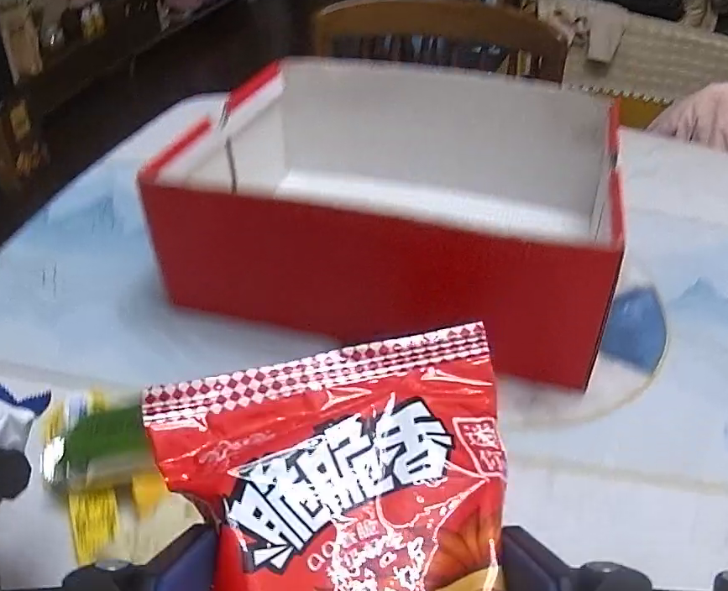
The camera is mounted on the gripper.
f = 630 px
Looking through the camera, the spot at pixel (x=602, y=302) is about 0.305 m away.
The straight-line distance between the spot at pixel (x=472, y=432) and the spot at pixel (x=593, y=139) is 0.378 m.
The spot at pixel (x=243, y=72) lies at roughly 3.029 m from the camera.
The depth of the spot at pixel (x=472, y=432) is 0.149 m.
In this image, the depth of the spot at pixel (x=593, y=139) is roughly 0.457 m.
